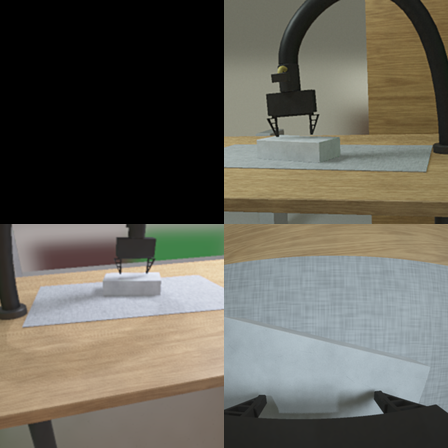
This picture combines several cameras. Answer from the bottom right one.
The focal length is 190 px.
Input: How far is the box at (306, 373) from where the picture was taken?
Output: Approx. 156 mm
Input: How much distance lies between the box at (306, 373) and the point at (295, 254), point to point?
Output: Approx. 141 mm
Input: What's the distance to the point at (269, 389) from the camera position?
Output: Approx. 155 mm
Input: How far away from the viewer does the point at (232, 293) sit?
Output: Approx. 201 mm
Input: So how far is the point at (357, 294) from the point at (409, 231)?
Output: Approx. 119 mm
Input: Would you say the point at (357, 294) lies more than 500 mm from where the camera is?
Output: No
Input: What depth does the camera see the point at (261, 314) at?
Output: Approx. 204 mm
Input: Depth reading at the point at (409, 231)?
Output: Approx. 208 mm
